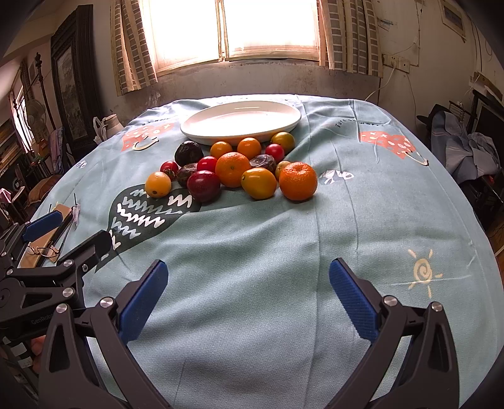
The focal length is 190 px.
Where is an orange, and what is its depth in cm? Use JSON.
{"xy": [298, 176], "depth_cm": 21.2}
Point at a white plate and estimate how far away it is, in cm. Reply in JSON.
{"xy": [230, 122], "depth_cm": 42.2}
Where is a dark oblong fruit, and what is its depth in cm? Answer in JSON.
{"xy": [265, 161], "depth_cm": 26.0}
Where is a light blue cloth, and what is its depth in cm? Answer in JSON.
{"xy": [249, 324], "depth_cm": 12.5}
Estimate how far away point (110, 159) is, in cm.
36.2
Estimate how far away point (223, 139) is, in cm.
30.0
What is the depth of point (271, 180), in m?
0.223
